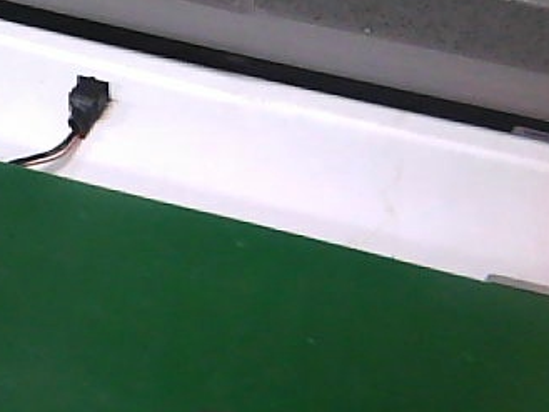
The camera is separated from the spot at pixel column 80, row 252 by 34.8 cm.
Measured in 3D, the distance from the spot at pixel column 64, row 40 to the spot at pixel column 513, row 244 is 31.0 cm.
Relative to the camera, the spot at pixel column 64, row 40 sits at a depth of 54.5 cm.
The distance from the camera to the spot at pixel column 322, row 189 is 48.1 cm.
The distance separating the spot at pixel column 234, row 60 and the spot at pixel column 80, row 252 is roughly 23.1 cm.
